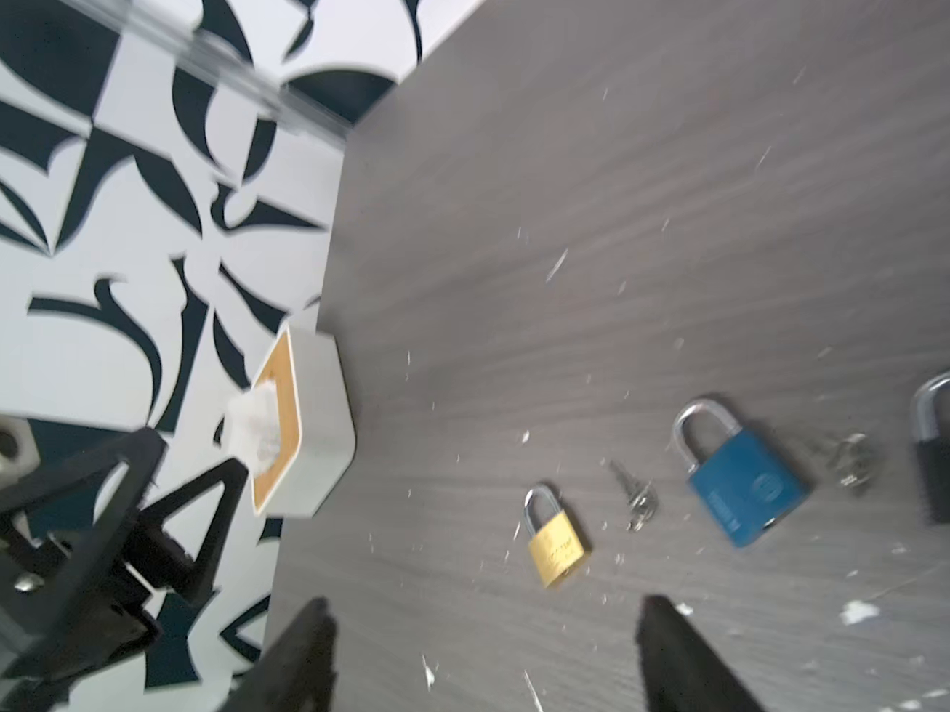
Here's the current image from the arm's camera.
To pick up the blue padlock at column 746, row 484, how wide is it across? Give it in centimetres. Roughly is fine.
4
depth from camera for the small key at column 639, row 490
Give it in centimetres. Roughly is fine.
27
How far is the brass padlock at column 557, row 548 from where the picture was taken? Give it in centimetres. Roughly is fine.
29
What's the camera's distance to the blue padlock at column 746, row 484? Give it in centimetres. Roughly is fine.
22
